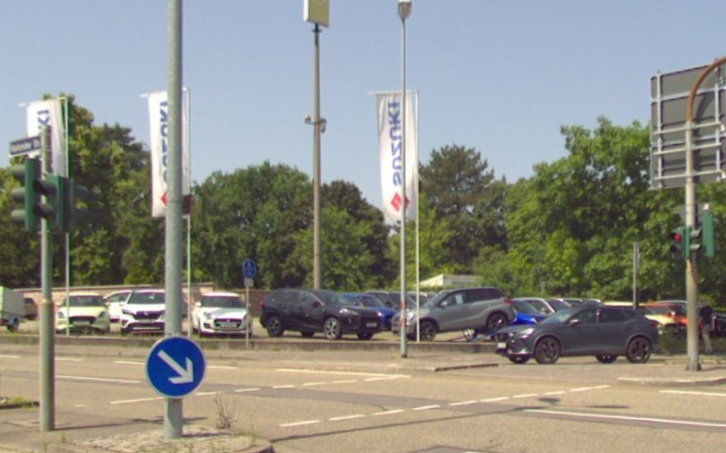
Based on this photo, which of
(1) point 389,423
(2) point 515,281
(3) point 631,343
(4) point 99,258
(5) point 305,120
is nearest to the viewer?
(1) point 389,423

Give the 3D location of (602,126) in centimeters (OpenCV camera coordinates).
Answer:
(805, -326, 3066)

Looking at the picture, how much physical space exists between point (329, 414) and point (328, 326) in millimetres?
17946

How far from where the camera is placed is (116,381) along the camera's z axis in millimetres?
18034

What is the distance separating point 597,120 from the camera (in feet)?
101

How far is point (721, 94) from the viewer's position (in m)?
18.5

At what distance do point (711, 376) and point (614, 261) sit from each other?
12.5 meters

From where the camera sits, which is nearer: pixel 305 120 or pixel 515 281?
pixel 305 120

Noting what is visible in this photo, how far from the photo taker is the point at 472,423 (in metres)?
10.9

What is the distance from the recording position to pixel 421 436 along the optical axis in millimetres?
9771

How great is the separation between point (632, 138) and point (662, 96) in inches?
455

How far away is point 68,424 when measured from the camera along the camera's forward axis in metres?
11.3

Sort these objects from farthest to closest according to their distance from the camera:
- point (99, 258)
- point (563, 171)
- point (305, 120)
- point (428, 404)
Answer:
point (99, 258) > point (305, 120) > point (563, 171) > point (428, 404)

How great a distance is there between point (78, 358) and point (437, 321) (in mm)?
11103

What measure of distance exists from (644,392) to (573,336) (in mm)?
8128

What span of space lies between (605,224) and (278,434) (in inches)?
915

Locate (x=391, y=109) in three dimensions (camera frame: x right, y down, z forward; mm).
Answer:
(930, -3577, 29259)

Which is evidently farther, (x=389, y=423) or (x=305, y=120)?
(x=305, y=120)

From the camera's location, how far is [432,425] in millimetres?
10934

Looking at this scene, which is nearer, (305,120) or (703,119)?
(703,119)

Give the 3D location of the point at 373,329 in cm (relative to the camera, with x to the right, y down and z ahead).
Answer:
(34, 333, 3001)

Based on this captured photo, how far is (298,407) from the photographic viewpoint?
1308 centimetres

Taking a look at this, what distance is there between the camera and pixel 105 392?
16215 millimetres
